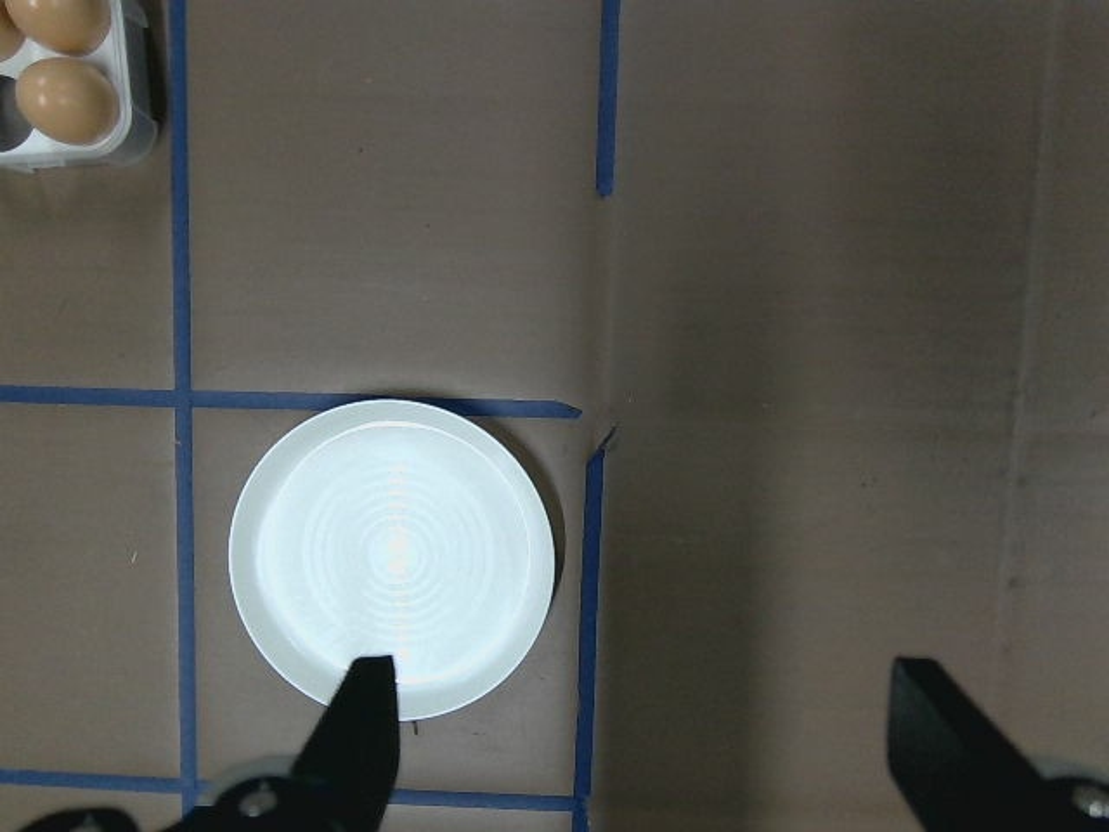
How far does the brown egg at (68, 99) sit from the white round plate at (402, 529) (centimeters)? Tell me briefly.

Best guess: 27.3 cm.

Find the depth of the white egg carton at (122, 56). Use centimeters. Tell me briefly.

Roughly 41.2 cm.

